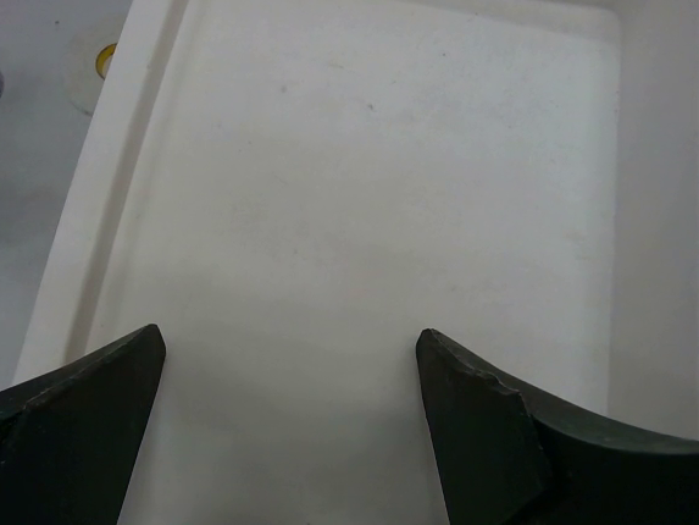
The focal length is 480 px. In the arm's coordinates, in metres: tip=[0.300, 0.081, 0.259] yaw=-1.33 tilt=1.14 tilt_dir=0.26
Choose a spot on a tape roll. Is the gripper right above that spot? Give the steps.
Tape roll: pixel (90, 49)
Going straight down, the gripper lands at: (289, 339)
Gap right in the picture ≈ -0.211 m
Gap up in the picture ≈ 0.307 m
Picture right, in the arm's axes = (cos(yaw), sin(yaw)) = (cos(-1.33), sin(-1.33)) = (0.238, -0.971)
Picture up, in the arm's axes = (-sin(yaw), cos(yaw)) = (0.971, 0.238)
Move = gap right * picture right + gap up * picture up = -0.211 * (0.238, -0.971) + 0.307 * (0.971, 0.238) = (0.248, 0.278) m
Target = tip + move = (0.300, 0.081) + (0.248, 0.278) = (0.548, 0.359) m
Distance to move = sqrt(0.248^2 + 0.278^2) = 0.373 m
Lined up (within 0.02 m)? 0.373 >= 0.02, so no
